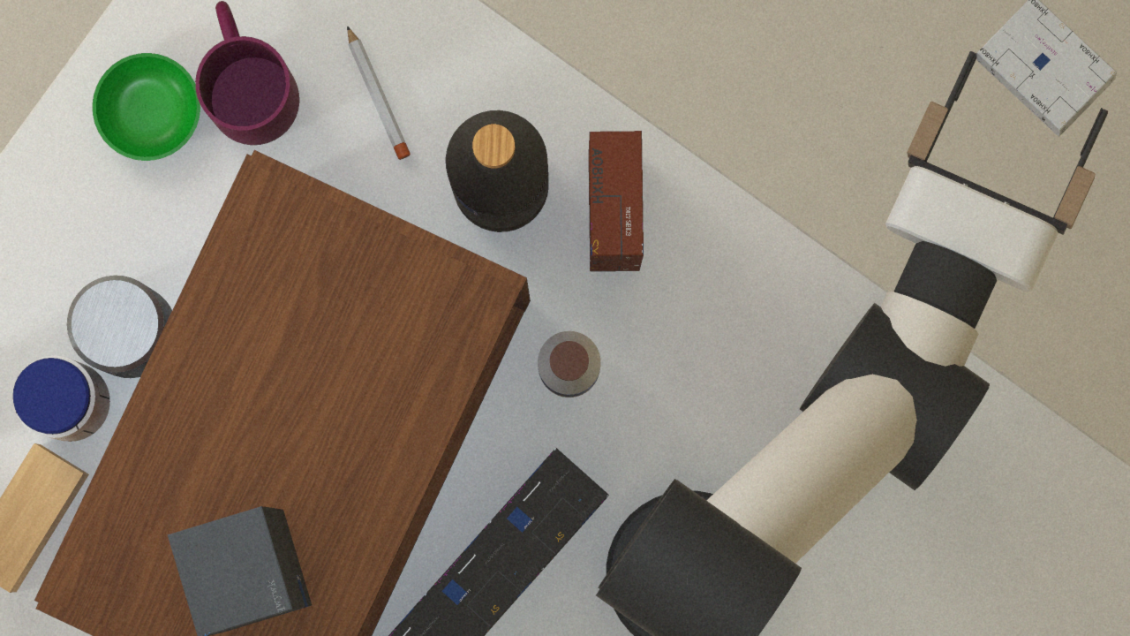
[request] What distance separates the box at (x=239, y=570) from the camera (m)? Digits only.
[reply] 2.63
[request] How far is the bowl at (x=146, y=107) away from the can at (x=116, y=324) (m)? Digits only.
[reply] 0.21
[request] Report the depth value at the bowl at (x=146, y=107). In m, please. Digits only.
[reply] 3.12
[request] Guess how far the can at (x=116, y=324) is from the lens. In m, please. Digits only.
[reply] 3.00
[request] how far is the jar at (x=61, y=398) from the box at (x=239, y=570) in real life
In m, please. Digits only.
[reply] 0.40
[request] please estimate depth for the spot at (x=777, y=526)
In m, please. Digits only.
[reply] 2.78
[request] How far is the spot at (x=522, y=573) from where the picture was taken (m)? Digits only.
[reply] 2.93
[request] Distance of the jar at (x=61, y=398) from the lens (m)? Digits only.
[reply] 2.98
